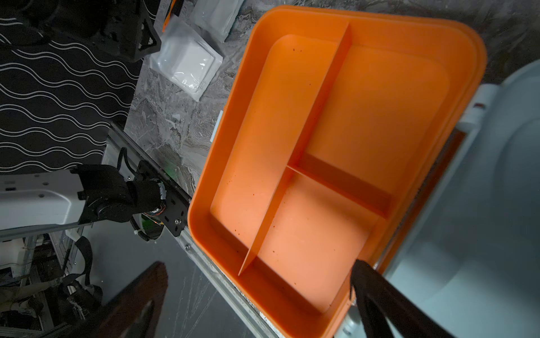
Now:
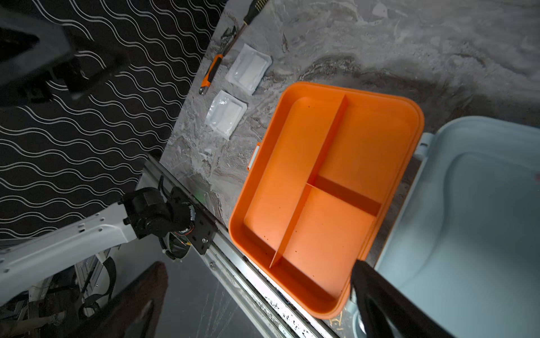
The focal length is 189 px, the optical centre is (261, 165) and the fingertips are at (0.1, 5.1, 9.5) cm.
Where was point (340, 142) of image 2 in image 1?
[337, 104]
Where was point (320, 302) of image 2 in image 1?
[303, 318]
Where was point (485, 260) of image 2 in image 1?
out of view
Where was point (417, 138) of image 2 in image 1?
[469, 95]
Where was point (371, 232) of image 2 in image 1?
[376, 235]
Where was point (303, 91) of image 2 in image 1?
[285, 23]
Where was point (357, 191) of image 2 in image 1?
[360, 177]
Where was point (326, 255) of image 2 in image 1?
[312, 259]
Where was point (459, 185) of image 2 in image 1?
[518, 171]
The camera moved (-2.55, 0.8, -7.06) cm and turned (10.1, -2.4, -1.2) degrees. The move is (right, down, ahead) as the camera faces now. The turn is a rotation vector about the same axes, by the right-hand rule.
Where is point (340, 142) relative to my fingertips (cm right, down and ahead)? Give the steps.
In image 1: (337, 104)
Lens distortion: small
Corrected for the turn = (337, 104) rotated by (-10.1, 2.4, 1.2) degrees = (344, 140)
Parallax in x = 344 − 340 = 4 px, too small to triangulate
Depth by eye ≈ 23.0 cm
Right of the camera ≈ 9.6 cm
Down from the camera ≈ -2.6 cm
From the fingertips = (right, down, depth) − fingertips = (9.6, -2.6, 23.0) − (0.1, 5.1, 9.5) = (9.5, -7.7, 13.5) cm
Between the fingers? no
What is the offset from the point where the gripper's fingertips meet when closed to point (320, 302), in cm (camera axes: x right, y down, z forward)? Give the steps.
In image 1: (303, 318)
Lens distortion: small
Corrected for the turn = (303, 318) rotated by (-10.1, 2.4, 1.2) degrees = (316, 387)
Parallax in y = 387 − 302 = 85 px
Pixels from centre = 387 − 165 = 222 px
Depth = (focal length × move down − pixels from centre × move ahead) / parallax = (189 × 0.8 − 222 × (-7.06)) / 85 = (151.2 − (-1567.32)) / 85 = 1718.52 / 85 = 20.2 cm
Right of the camera ≈ 6.3 cm
Down from the camera ≈ 13.7 cm
From the fingertips = (right, down, depth) − fingertips = (6.3, 13.7, 20.2) − (0.1, 5.1, 9.5) = (6.2, 8.6, 10.7) cm
Between the fingers? no
